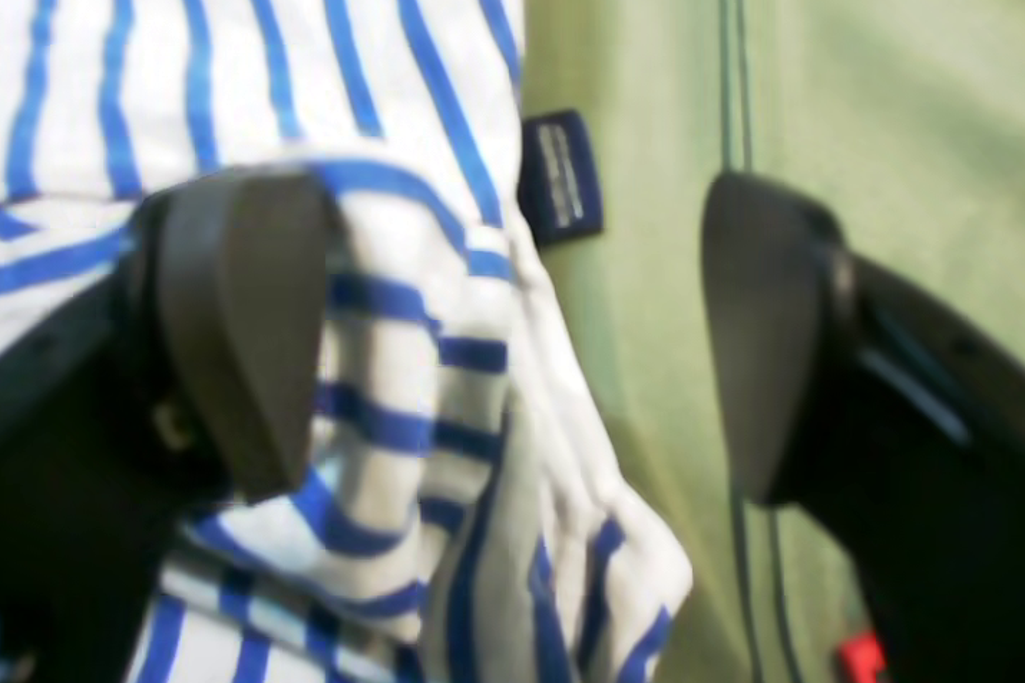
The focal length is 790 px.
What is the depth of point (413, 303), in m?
0.144
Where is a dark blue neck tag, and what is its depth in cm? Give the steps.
Pixel: (559, 177)
Edges: (544, 114), (569, 240)
Apparent size = √((569 − 544)² + (240 − 114)²) = 128 px
Real size ≈ 3.2 cm
Depth = focal length × real size ÷ apparent size = 790 × 3.2 ÷ 128 = 19.8 cm
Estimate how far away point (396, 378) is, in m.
0.142
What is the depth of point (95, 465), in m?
0.075
